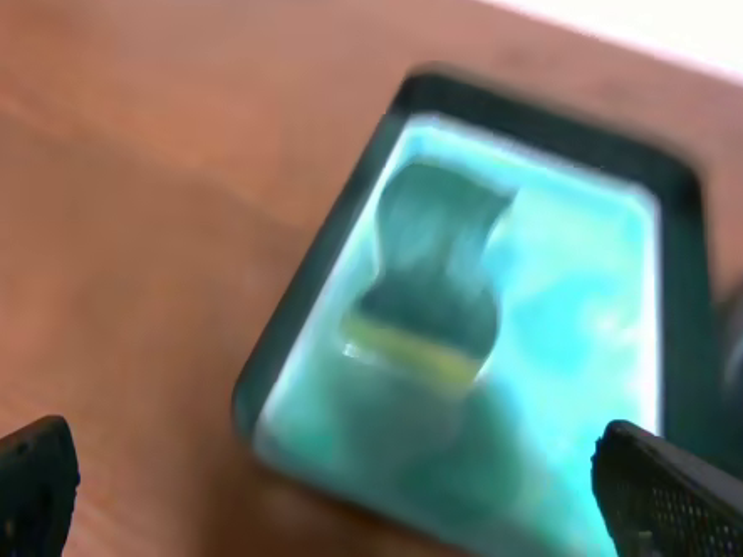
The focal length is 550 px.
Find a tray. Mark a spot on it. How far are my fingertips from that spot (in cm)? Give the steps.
Where the fingertips would meet: at (331, 449), depth ≈ 9.5 cm
Tray: at (297, 316), depth ≈ 26.0 cm
Ahead = object depth - fingertip depth = 26.0 - 9.5 = 16.5 cm
Right of the fingertips ≈ -1.8 cm
Down from the fingertips ≈ -0.5 cm
Distance = √(ahead² + right² + down²) = √(16.5² + (-1.8)² + (-0.5)²) = 16.6 cm
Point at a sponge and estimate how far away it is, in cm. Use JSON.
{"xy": [430, 272], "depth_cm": 26.3}
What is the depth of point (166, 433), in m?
0.23
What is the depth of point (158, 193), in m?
0.31
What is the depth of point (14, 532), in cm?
8.1
